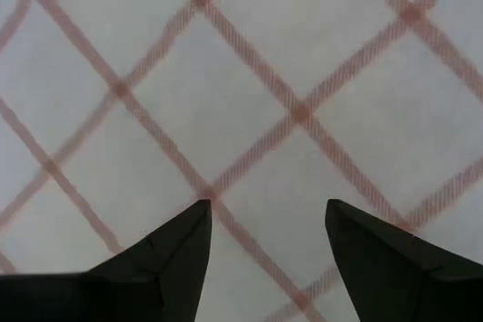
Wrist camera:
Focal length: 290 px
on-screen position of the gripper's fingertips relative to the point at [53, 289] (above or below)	above
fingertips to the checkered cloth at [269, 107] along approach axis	4.3 cm
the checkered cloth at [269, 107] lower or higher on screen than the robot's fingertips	higher
